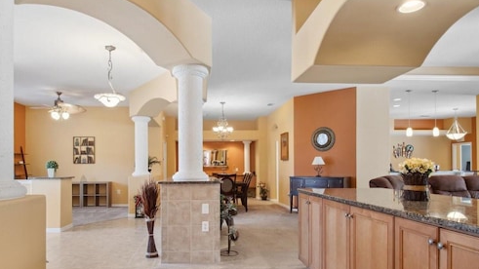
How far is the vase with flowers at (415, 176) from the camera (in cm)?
227.9
